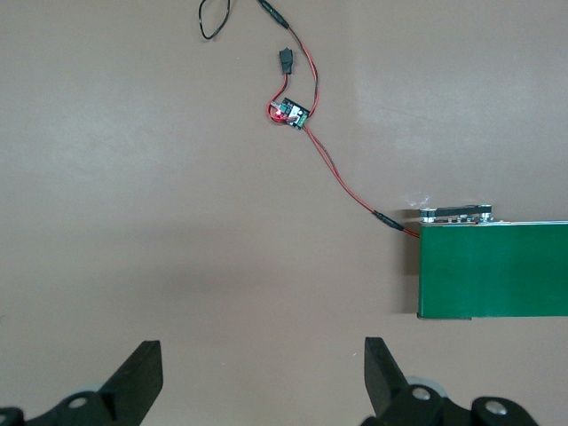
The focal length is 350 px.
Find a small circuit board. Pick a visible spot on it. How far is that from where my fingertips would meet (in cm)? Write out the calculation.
Where the fingertips would meet: at (265, 346), depth ≈ 16.4 cm
Small circuit board: at (298, 114), depth ≈ 57.0 cm
Forward = object depth - fingertip depth = 57.0 - 16.4 = 40.6 cm
Right of the fingertips ≈ 3.0 cm
Down from the fingertips ≈ -23.1 cm
Straight-line distance = √(forward² + right² + down²) = √(40.6² + 3.0² + (-23.1)²) = 46.8 cm
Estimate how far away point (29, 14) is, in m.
0.578
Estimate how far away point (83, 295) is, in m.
0.650
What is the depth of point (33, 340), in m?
0.669
